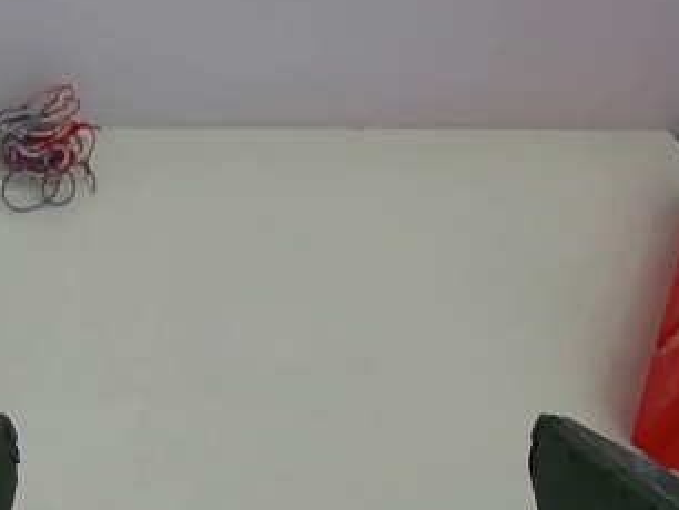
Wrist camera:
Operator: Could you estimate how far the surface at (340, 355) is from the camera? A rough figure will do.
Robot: That's 61 cm.
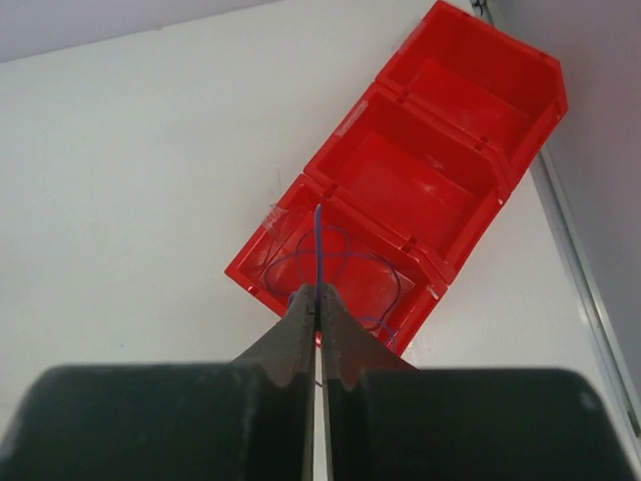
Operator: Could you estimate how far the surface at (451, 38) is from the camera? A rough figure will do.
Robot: That's 43 cm.
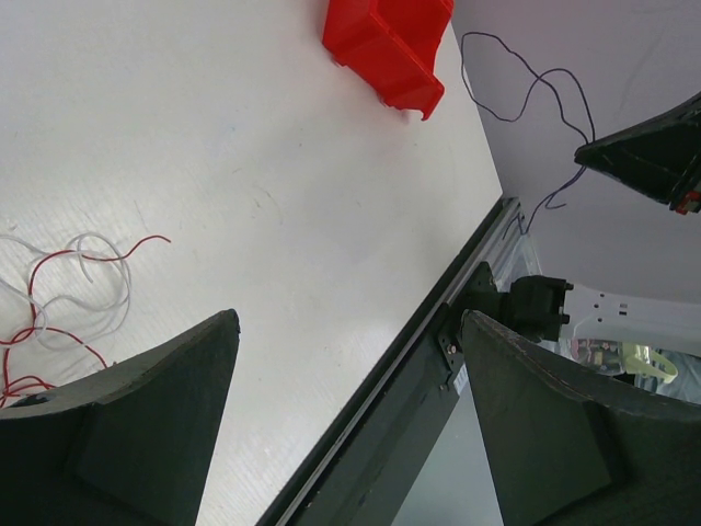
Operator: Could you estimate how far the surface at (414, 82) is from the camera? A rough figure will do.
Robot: That's 49 cm.
